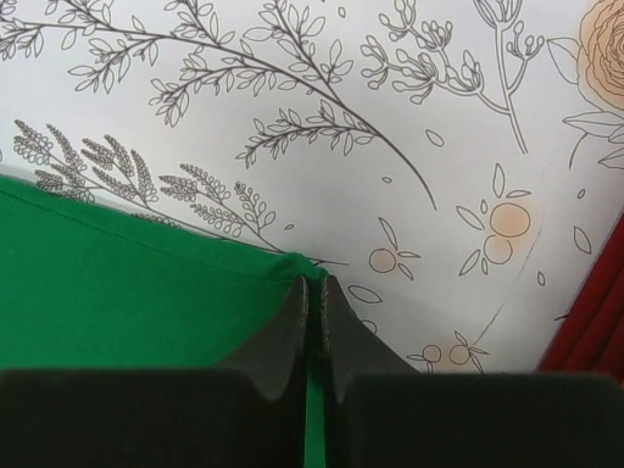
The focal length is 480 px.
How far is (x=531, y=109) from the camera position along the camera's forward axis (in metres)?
0.146

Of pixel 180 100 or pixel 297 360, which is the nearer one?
pixel 297 360

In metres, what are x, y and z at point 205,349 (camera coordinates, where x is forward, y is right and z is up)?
(0.156, -0.034, -0.037)

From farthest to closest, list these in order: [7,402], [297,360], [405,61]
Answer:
[405,61] → [297,360] → [7,402]

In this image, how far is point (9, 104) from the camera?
151mm

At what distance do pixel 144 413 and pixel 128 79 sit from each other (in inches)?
5.46

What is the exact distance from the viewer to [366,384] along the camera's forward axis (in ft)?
0.112

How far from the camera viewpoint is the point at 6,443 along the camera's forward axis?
0.032m

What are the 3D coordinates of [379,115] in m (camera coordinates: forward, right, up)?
(0.148, 0.021, 0.037)

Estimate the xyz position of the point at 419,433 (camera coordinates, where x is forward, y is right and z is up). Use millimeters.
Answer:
(31, 7, -13)

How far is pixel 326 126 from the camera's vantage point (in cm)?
14.9

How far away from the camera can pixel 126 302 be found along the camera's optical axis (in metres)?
0.155

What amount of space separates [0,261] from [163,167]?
0.062 metres

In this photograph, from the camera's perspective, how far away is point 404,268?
0.503 feet

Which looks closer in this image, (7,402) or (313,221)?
(7,402)

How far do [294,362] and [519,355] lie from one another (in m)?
0.102

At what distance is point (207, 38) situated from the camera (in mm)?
147

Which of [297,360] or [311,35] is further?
[311,35]

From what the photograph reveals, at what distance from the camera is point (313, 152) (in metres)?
0.150

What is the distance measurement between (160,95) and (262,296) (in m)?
0.071

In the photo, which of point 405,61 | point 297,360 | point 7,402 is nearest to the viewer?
point 7,402

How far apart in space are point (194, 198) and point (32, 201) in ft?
0.172

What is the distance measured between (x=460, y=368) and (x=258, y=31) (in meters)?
0.125
